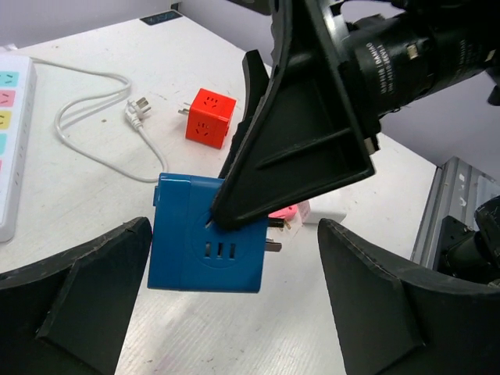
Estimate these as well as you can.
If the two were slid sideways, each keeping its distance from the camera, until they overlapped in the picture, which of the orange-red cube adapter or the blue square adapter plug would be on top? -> the blue square adapter plug
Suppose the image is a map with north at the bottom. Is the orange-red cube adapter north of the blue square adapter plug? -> no
